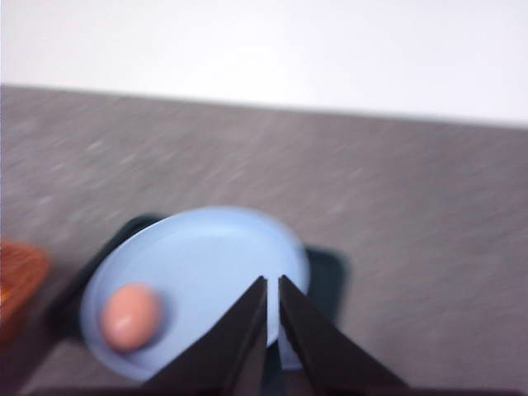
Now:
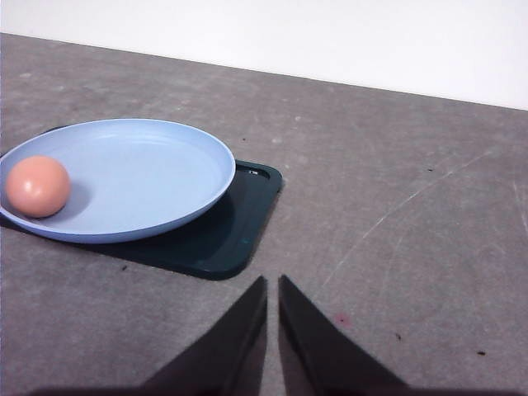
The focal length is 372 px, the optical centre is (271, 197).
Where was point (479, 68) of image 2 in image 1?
out of view
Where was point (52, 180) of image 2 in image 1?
[146, 310]
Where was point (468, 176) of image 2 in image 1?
out of view
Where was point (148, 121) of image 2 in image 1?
[216, 210]
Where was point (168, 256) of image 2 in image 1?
hidden
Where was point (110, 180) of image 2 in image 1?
[190, 283]
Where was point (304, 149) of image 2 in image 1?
[366, 219]
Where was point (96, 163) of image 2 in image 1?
[175, 263]
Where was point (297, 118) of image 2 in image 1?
[354, 174]
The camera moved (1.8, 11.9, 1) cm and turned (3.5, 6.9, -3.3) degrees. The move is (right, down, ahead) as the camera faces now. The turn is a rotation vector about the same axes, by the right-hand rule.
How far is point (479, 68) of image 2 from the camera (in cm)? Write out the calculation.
Same point in image 1: out of view, so can't triangulate
Depth by eye ≈ 63.7 cm
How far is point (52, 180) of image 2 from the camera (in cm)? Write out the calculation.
Same point in image 1: (146, 310)
Lens distortion: small
Without the rotation = (146, 310) rotated by (-3.5, -6.9, 3.3) degrees = (83, 333)
Shift in y = 333 − 180 = 153 px
Pixels from centre = 333 − 197 = 136 px
Depth = (focal length × move down − pixels from centre × move ahead) / shift = (372 × 11.9 − 136 × 1) / 153 = (4426.8 − 136) / 153 = 4290.8 / 153 = 28.0 cm
